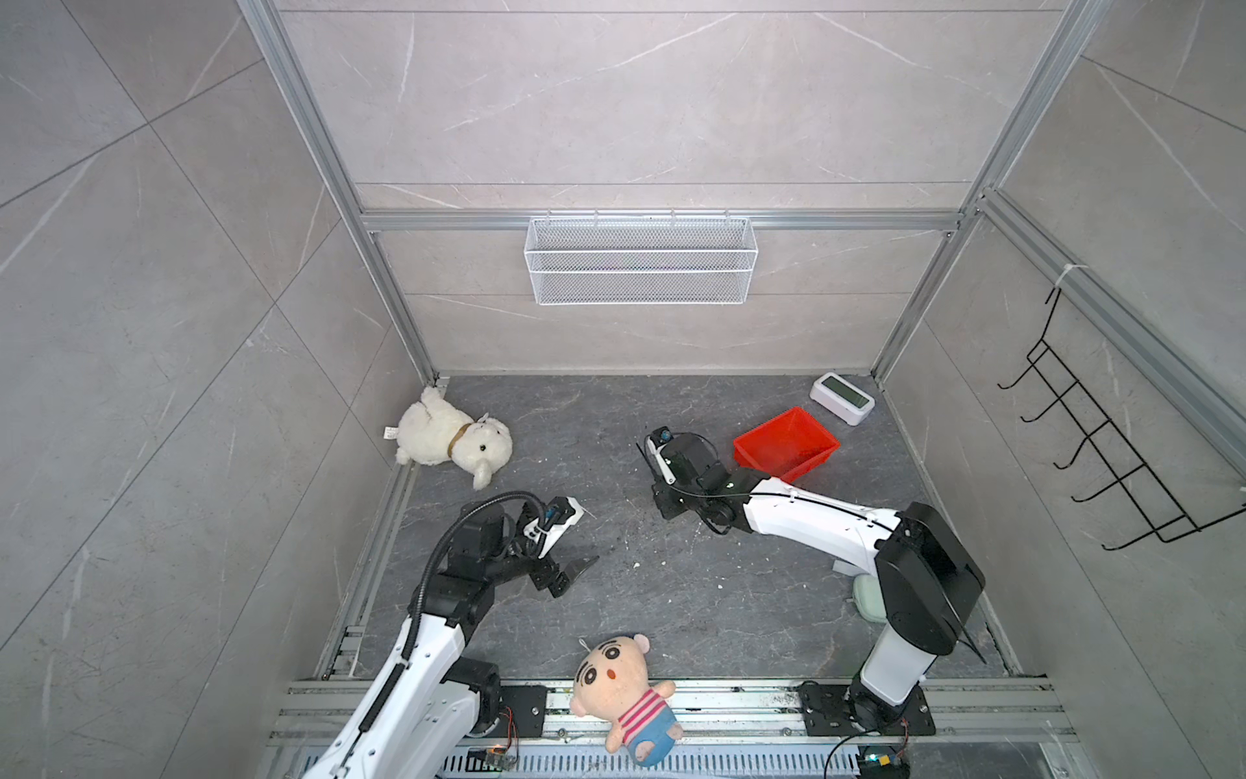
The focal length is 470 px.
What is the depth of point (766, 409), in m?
1.16
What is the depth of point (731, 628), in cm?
83.5
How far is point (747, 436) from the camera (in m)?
1.03
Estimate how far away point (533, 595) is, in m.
0.87
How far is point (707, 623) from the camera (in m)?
0.84
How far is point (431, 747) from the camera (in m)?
0.54
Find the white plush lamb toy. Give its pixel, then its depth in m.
(429, 432), 1.001 m
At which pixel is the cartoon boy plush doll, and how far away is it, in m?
(612, 682), 0.701 m
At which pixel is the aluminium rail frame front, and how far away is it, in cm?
(728, 729), 74.3 cm
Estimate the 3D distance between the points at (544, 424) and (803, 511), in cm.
71.0
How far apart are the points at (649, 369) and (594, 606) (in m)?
0.64
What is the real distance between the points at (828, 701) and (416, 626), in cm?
64.1
